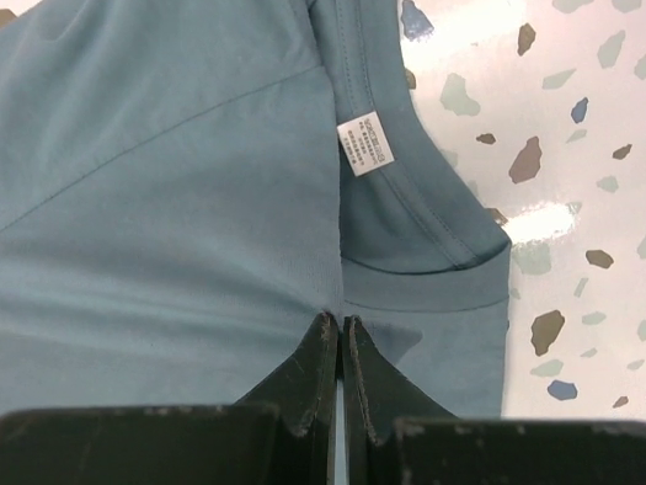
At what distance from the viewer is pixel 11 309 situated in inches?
11.27

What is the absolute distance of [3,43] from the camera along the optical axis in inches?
10.03

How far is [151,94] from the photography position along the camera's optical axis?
0.238m

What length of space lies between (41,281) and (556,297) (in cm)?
27.8

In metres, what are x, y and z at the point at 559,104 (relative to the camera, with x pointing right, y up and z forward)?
(0.108, 0.063, 0.219)

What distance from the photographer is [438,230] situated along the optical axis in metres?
0.240

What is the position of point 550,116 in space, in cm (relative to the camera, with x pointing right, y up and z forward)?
(10.5, 5.8, 22.1)

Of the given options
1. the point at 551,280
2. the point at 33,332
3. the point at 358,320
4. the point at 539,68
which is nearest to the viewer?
the point at 358,320

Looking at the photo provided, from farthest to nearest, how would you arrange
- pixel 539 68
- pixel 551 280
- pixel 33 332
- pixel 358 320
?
1. pixel 33 332
2. pixel 551 280
3. pixel 539 68
4. pixel 358 320

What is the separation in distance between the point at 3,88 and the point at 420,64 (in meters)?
0.205

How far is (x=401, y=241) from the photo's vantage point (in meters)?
0.245

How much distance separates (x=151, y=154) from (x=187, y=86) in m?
0.037

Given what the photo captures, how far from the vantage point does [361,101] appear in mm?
232

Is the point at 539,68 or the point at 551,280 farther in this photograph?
the point at 551,280

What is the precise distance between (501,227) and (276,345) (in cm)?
12.8

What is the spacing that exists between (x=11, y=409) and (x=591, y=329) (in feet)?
1.164

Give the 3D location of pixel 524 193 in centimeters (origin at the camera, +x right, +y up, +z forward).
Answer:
(9.8, 2.4, 23.2)

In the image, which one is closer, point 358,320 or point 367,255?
point 358,320

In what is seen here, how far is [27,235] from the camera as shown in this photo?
26.6 cm

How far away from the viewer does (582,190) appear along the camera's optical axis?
22.6 cm

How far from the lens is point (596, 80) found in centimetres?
21.4

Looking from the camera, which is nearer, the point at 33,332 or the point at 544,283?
the point at 544,283

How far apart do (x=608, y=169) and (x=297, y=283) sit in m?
0.155
